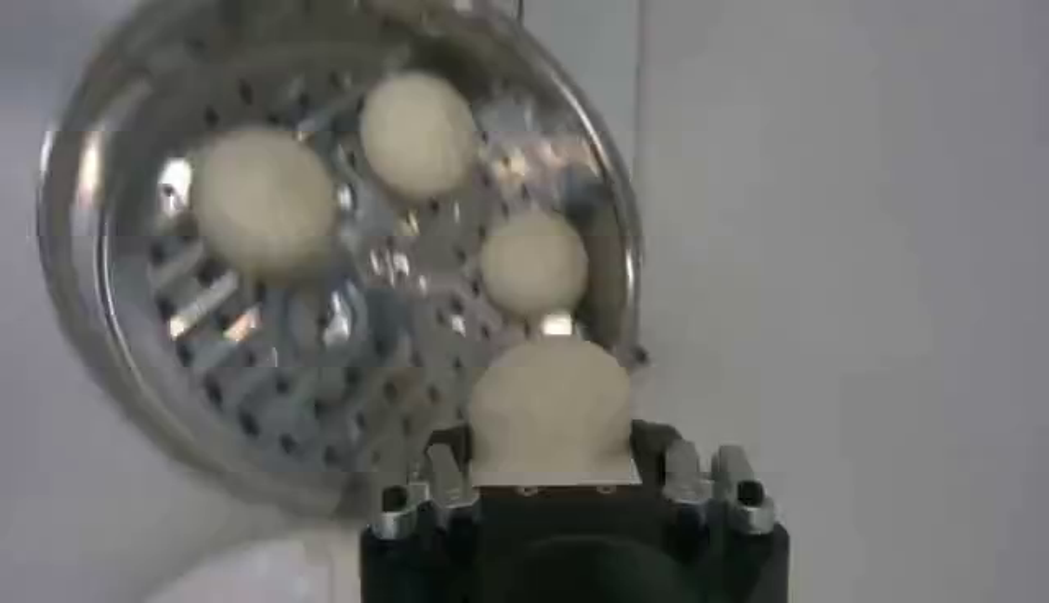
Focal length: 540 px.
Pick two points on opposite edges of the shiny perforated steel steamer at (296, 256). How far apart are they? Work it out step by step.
True span ≈ 28.4 cm
Opposite edges: (43, 256), (638, 256)
Span in pixels = 638 - 43 = 595 px
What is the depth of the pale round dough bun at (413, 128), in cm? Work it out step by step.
True span ≈ 7.2 cm
Opposite edges: (374, 89), (463, 178)
Span in pixels = √((463 - 374)² + (178 - 89)²) = 126 px
Depth = focal length · true span / span in pixels = 540 · 7.2 / 126 = 30.9 cm
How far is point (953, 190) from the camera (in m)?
0.69
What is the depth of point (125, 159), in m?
0.27
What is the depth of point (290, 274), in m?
0.30
